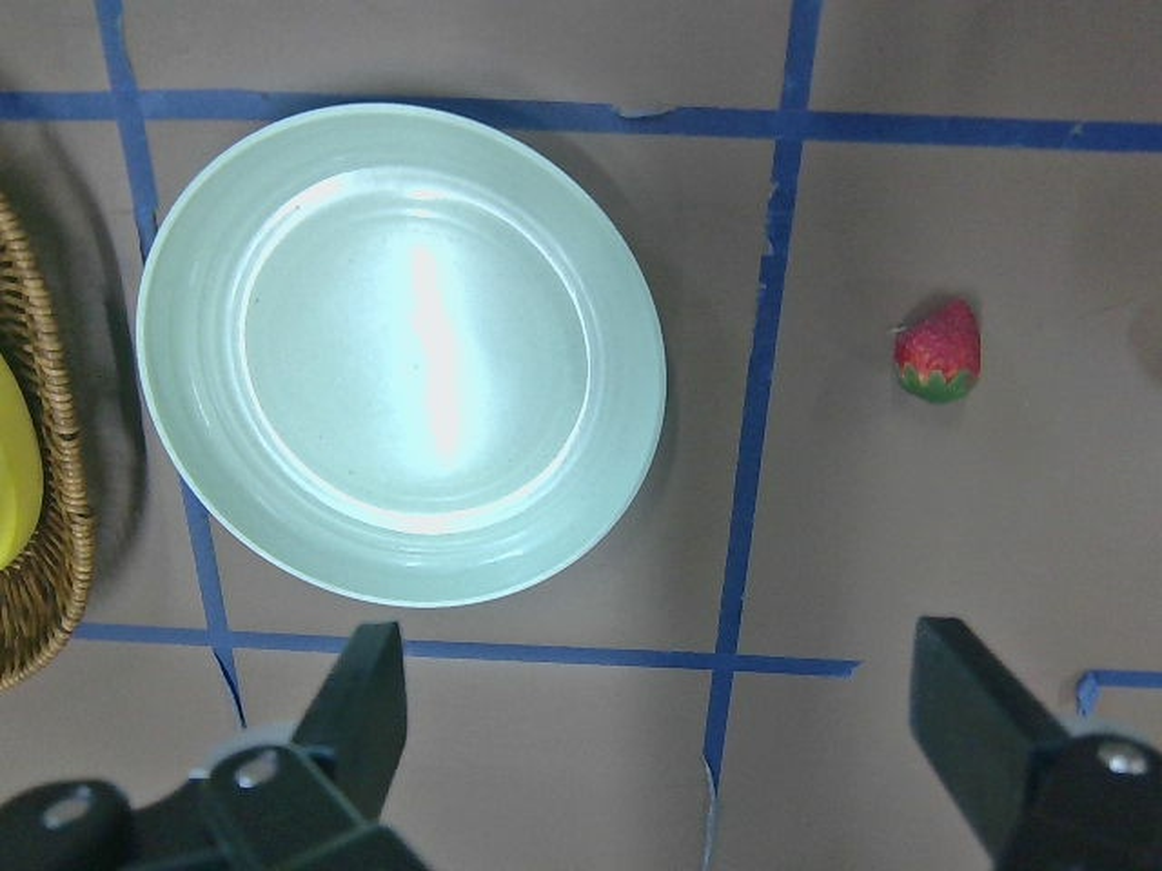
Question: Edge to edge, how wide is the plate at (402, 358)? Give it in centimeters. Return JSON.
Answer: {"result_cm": 19.4}

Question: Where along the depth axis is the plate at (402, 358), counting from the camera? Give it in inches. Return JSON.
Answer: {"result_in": 13.1}

